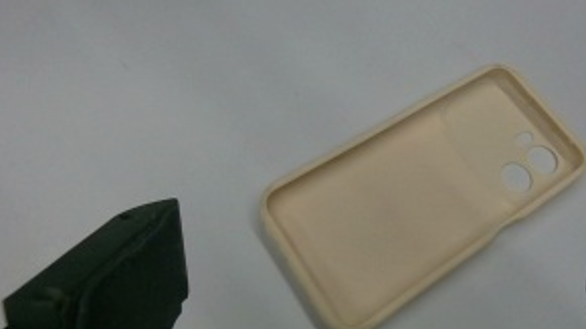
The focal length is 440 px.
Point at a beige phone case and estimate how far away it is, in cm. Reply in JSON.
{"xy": [386, 210], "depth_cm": 22.0}
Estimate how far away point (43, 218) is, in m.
0.20
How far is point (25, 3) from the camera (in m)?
0.24
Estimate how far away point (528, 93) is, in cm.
25.1
